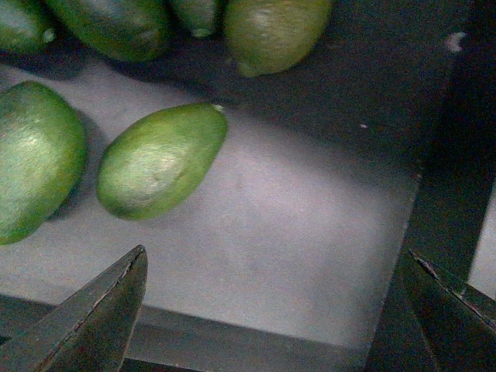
Prompt: Estimate how much forward motion is left before the fingertips come level with the avocado at (159, 163). Write "not visible" for anything that's not in the picture.
Response: roughly 7.4 centimeters

